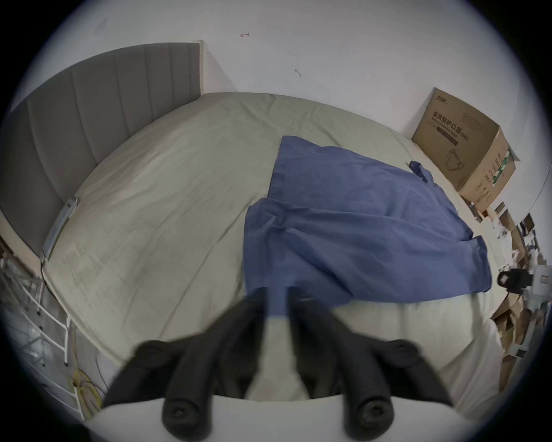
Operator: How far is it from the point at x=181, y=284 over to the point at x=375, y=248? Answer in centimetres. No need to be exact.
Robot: 23 cm.
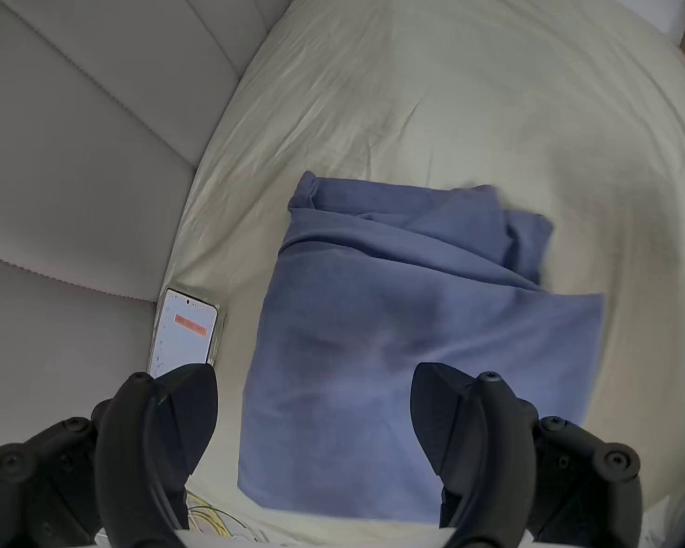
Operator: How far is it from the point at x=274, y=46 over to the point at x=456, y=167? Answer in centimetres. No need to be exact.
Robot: 34 cm.
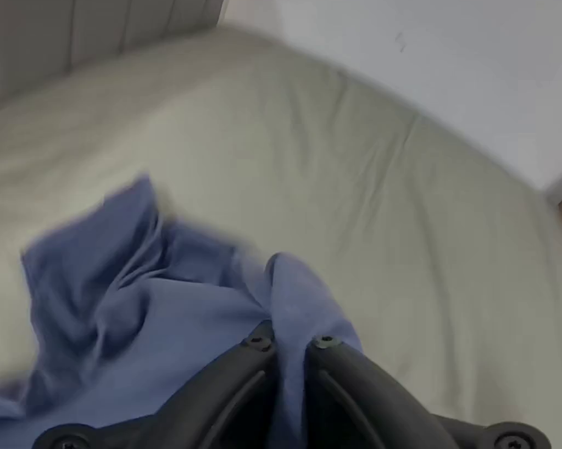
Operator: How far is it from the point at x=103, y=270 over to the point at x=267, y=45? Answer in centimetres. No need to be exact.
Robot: 89 cm.
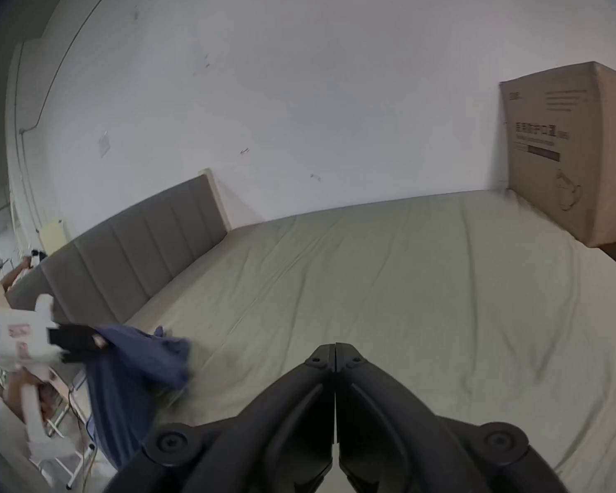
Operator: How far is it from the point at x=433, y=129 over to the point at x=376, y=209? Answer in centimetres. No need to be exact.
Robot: 44 cm.
